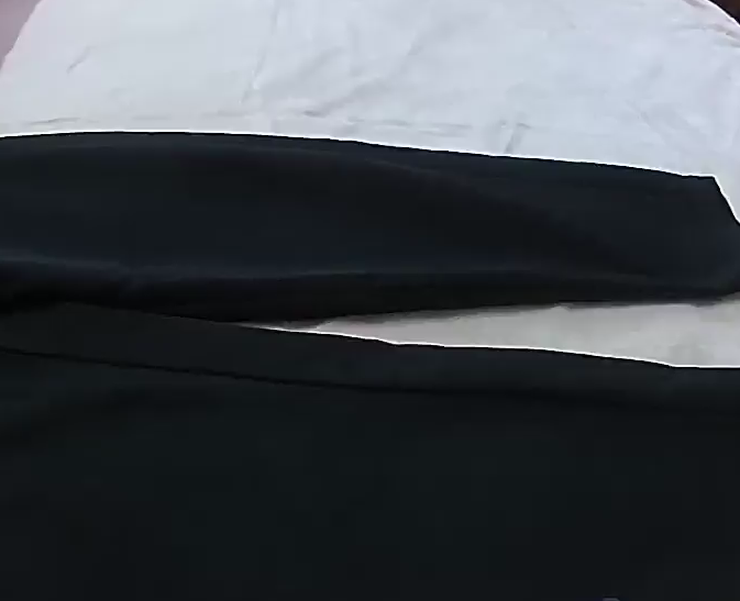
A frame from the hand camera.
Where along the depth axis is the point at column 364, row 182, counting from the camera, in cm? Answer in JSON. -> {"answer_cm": 43.2}
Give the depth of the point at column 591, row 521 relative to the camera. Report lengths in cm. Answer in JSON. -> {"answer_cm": 29.9}
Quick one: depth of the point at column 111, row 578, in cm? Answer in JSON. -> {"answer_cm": 25.3}
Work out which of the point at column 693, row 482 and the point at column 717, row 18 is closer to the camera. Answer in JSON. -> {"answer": "point at column 693, row 482"}
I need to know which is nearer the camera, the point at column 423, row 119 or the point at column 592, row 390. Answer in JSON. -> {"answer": "point at column 592, row 390"}
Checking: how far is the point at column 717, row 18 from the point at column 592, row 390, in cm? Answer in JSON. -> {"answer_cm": 86.0}
